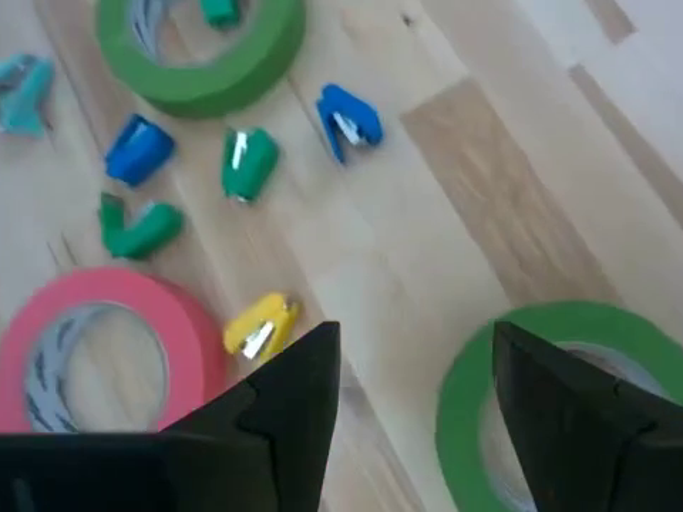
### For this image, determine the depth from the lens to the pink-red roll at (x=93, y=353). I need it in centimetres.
Its depth is about 27.0 cm.

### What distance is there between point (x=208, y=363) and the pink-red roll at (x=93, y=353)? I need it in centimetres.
Approximately 8.3 cm.

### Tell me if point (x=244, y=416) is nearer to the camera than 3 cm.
No.

